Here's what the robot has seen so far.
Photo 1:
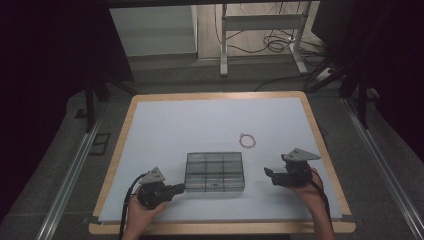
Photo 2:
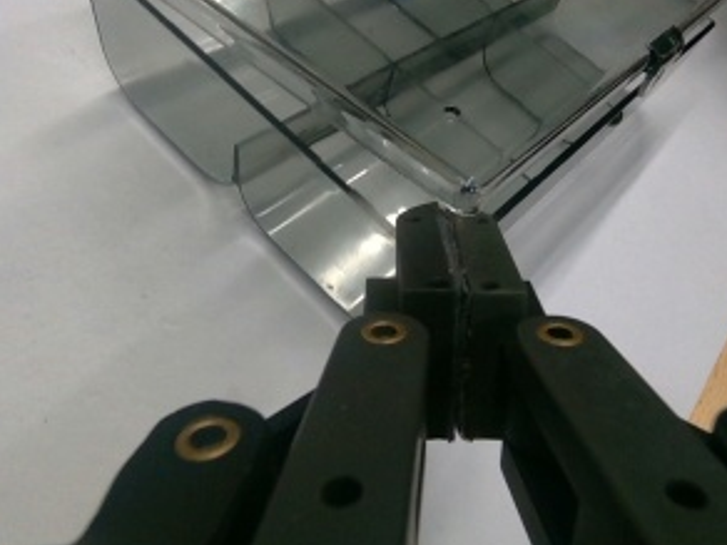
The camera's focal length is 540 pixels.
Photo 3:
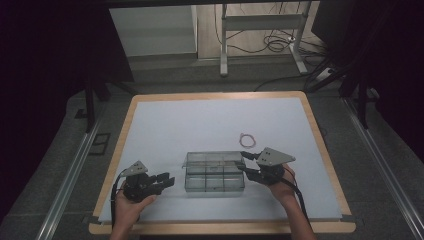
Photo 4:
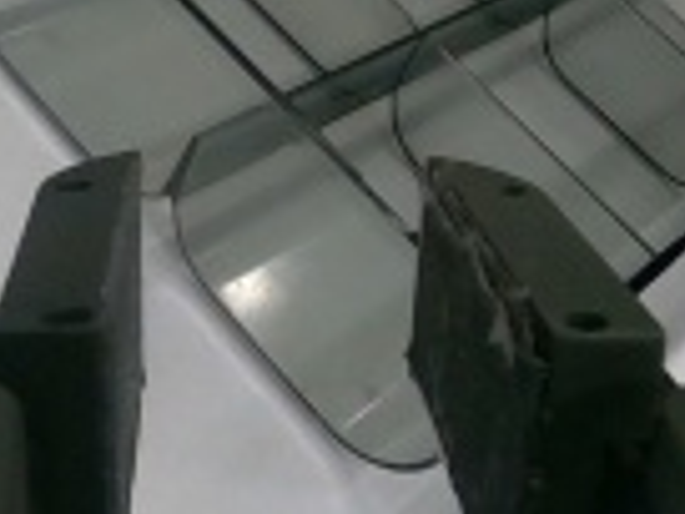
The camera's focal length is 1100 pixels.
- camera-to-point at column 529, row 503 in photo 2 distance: 0.073 m
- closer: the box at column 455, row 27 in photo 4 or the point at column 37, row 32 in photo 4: the point at column 37, row 32 in photo 4
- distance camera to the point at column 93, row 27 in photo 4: 0.175 m
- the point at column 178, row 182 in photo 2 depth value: 0.162 m
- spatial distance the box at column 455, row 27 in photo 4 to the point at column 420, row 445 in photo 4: 0.091 m
